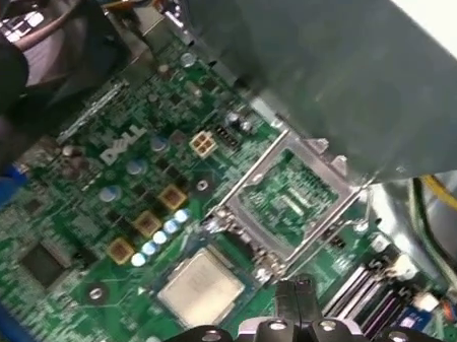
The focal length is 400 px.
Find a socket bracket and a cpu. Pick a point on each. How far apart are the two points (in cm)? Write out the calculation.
Socket bracket: pixel (286, 196), depth ≈ 21.9 cm
Cpu: pixel (201, 284), depth ≈ 20.1 cm
Difference in the image plane ≈ 6.0 cm
Depth difference = 21.9 − 20.1 = 1.8 cm
Total distance = √(difference in the image plane² + depth difference²) = √(6.0² + 1.8²) = 6.3 cm
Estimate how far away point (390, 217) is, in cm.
23.0
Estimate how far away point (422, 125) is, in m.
0.118
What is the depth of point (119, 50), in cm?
16.1
